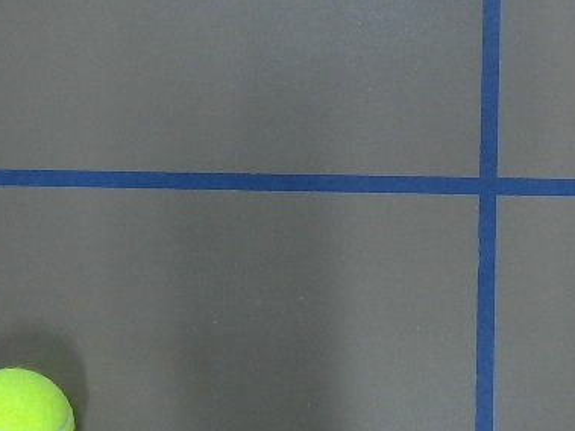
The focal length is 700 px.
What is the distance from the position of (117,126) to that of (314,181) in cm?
12.4

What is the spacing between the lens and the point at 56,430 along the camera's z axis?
0.380m

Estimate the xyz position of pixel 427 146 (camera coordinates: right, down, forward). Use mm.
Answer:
(82, -41, 405)

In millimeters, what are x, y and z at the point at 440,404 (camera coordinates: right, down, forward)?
(88, 109, 397)

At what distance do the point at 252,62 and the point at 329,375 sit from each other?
0.191 m

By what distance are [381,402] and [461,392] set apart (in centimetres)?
4.7

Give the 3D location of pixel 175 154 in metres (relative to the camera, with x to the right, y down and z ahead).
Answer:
(-0.067, -0.037, 0.426)

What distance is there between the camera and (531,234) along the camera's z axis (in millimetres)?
394

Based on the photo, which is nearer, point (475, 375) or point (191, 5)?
point (475, 375)

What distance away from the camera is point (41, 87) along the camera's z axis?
1.441ft

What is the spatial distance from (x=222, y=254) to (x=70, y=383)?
4.65 inches

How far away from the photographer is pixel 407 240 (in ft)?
1.327

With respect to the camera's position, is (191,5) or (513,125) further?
(191,5)

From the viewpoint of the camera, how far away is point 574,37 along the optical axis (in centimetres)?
39.6

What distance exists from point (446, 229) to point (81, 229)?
218 millimetres

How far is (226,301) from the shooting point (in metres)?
0.417

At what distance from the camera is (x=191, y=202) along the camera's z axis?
423 millimetres

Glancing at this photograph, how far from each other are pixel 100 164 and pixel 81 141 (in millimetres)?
19

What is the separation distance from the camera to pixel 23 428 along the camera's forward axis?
368 mm

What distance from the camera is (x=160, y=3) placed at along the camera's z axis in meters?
0.432
